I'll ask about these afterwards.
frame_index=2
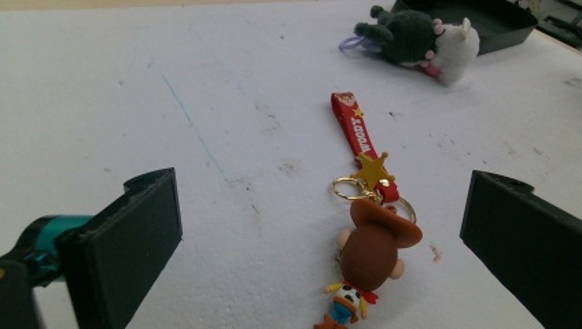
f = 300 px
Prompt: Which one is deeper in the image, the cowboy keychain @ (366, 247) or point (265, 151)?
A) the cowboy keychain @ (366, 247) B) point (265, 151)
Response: B

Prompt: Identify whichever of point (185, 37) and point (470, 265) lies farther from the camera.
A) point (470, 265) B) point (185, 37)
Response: B

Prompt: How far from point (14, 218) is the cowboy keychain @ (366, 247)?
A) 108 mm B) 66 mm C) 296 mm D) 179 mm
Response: D

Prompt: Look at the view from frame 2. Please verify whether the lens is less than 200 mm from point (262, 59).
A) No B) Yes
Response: A

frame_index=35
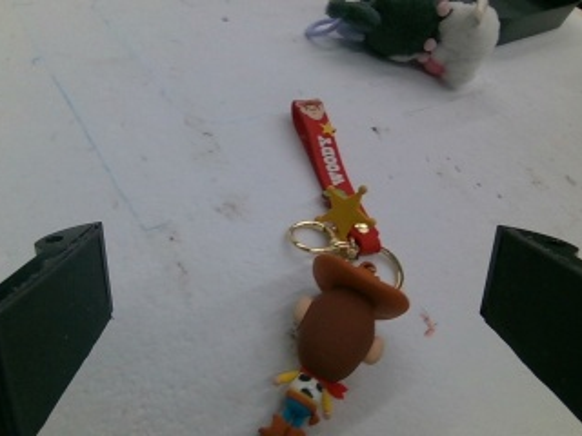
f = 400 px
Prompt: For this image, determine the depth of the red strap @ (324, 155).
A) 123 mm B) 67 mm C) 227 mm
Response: C

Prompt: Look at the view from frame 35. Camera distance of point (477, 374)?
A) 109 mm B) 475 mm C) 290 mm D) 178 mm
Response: D

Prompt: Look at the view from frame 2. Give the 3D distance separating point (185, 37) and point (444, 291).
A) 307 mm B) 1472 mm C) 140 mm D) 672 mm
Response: A

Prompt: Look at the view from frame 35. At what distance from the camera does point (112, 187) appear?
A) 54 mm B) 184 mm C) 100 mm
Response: B

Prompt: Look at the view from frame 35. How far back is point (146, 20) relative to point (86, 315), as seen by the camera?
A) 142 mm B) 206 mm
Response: B

